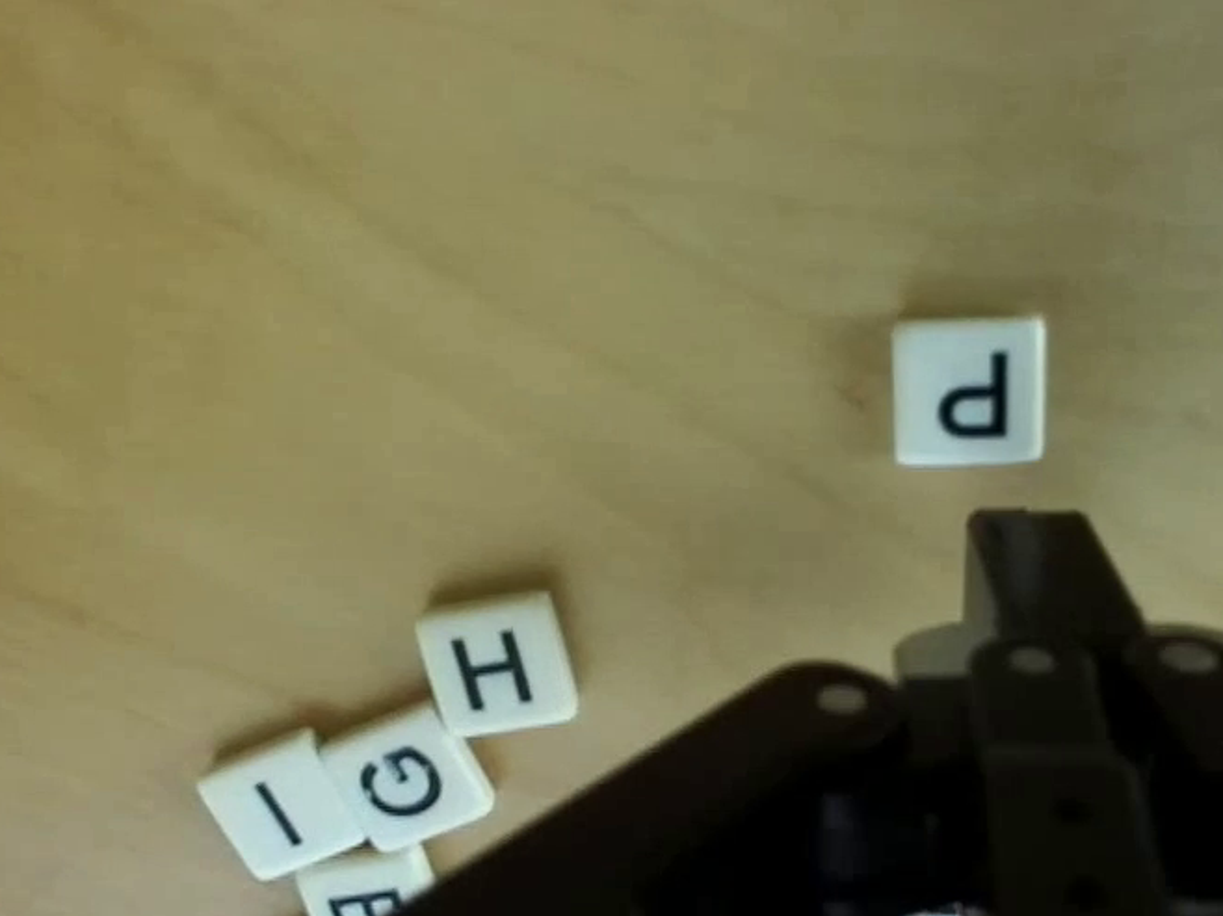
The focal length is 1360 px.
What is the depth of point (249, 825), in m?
0.195
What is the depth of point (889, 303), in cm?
17.2
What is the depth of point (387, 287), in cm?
17.4
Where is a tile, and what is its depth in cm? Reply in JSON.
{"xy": [493, 638], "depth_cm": 18.4}
